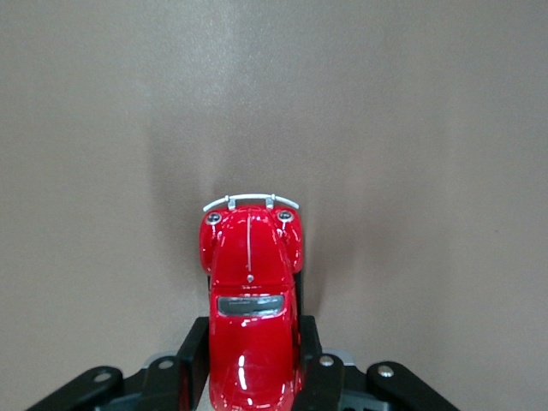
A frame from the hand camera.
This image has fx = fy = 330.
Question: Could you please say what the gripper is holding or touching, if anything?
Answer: The gripper is holding a red toy car.

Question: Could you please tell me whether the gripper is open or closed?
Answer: The gripper is closed around an object.

Question: Checking: how far is the toy at [251, 282] from my camera right now in centimeters?
Answer: 13.1 centimeters.

Question: Estimate the camera's range to the point at [453, 135]. Report lengths in centimeters.
Answer: 15.8 centimeters.

Question: How far does the camera sit from the point at [77, 255] in centimeters?
Answer: 16.1 centimeters.

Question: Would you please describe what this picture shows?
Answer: A shiny red toy car with a silver front bumper sits between the black jaws of a gripper, above a plain greyish surface.

Question: i need the depth for the point at [527, 307]
Report lengths in centimeters.
Answer: 16.9 centimeters.

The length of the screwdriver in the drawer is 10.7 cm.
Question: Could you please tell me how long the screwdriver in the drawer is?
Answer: The screwdriver in the drawer is 10.7 cm long.

